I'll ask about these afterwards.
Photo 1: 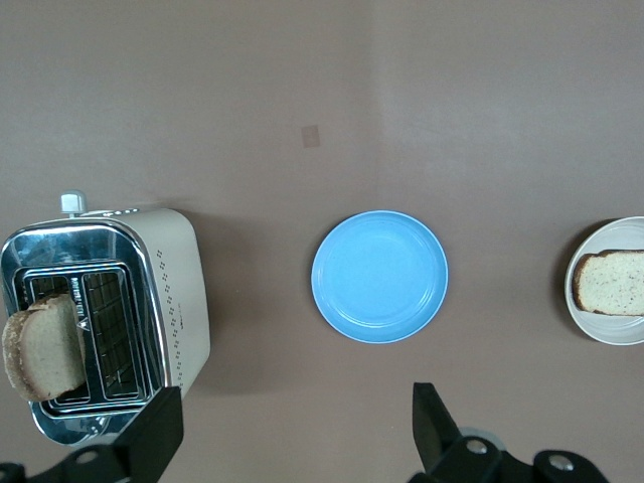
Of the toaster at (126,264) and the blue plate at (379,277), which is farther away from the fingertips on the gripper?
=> the blue plate
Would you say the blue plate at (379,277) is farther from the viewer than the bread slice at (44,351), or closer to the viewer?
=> farther
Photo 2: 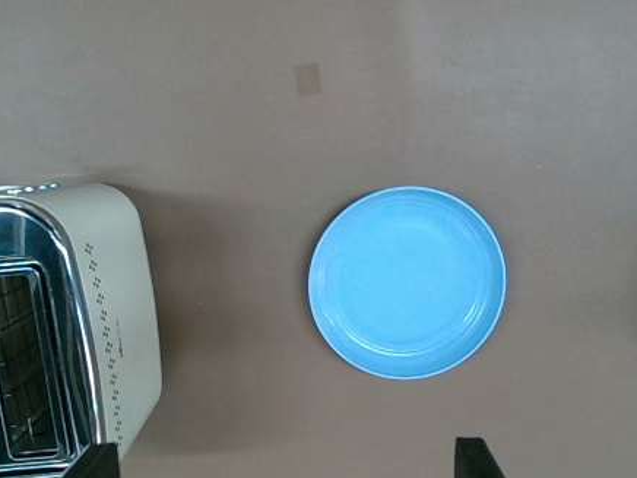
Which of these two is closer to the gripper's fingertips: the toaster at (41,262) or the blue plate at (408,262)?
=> the toaster
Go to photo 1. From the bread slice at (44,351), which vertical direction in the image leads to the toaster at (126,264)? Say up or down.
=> up
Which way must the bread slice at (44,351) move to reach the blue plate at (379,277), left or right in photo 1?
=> right
